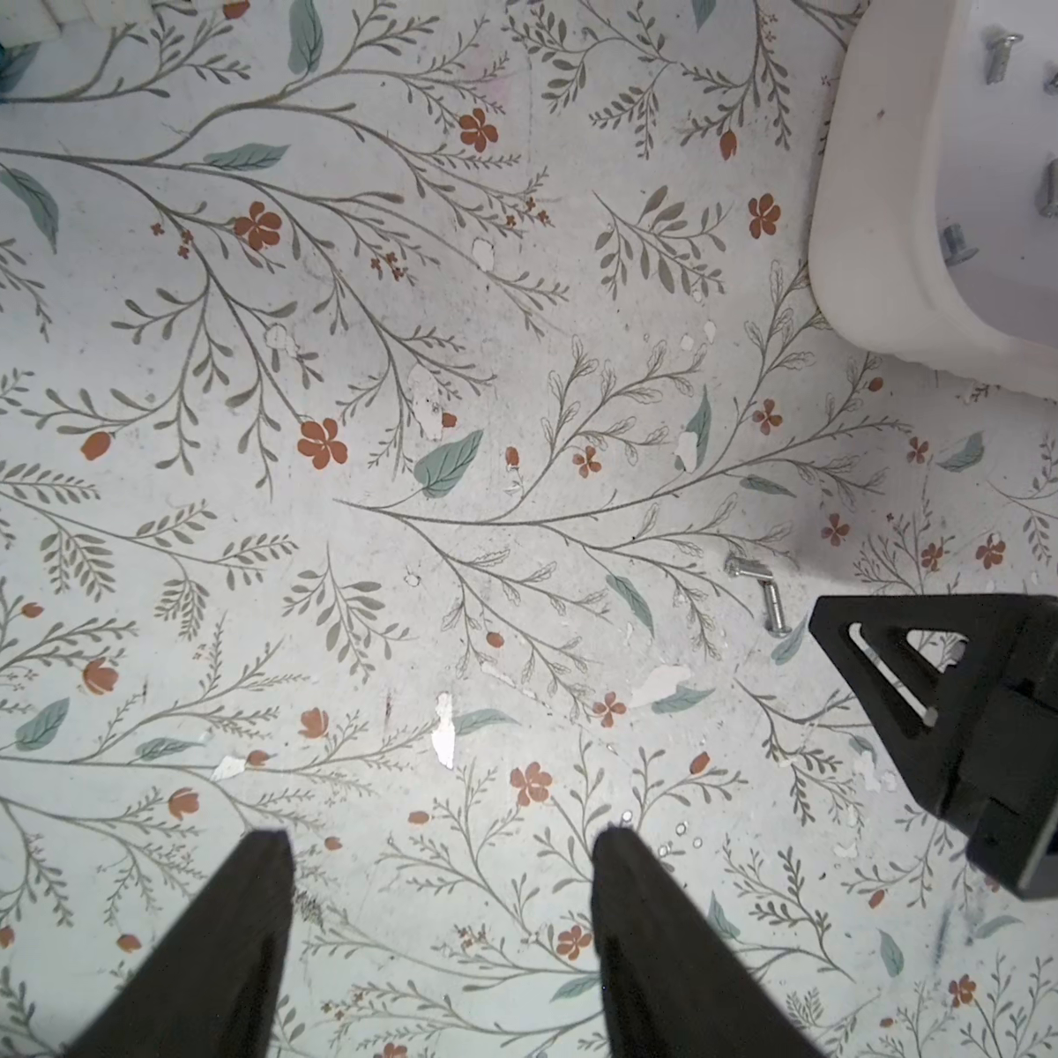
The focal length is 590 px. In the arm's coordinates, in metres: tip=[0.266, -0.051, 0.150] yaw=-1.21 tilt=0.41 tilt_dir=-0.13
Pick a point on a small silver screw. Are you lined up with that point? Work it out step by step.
Small silver screw: at (1006, 41)
Spot straight below the gripper: (381, 617)
Error right in the picture ≈ 0.268 m
Error up in the picture ≈ 0.222 m
Picture right, in the arm's axes = (cos(yaw), sin(yaw)) = (cos(-1.21), sin(-1.21)) = (0.353, -0.936)
Picture up, in the arm's axes = (-sin(yaw), cos(yaw)) = (0.936, 0.353)
Move = error right · picture right + error up · picture up = 0.268 · (0.353, -0.936) + 0.222 · (0.936, 0.353) = (0.302, -0.172) m
Goal = tip + move = (0.266, -0.051) + (0.302, -0.172) = (0.568, -0.223) m
Distance to move = √(0.302² + (-0.172)²) = 0.348 m
Lined up (within 0.02 m)? 0.348 ≥ 0.02, so no
